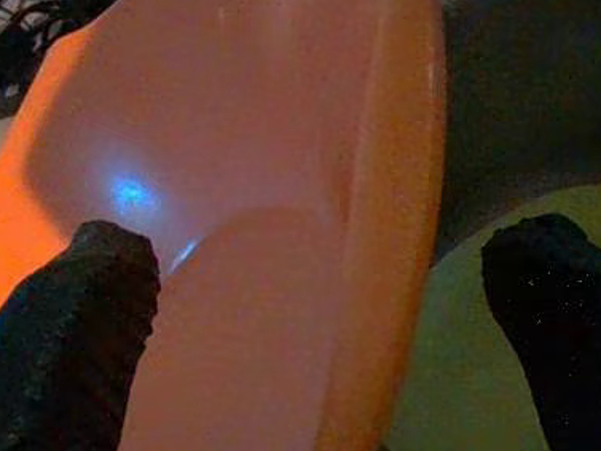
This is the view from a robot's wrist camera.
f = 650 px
distance from point (x=542, y=160) to point (x=8, y=166), in centimetres? Roughly is fine.
32

What distance is point (x=400, y=24) from the camera at, in centimetres? Roughly is fine.
9

Roughly how far is point (x=400, y=24) from point (x=600, y=391) in the actual scene, in centimetres? Roughly is fine.
5

How long would a straight line from point (x=99, y=21) to point (x=416, y=72) be, in centimetres? Roughly is fine.
16

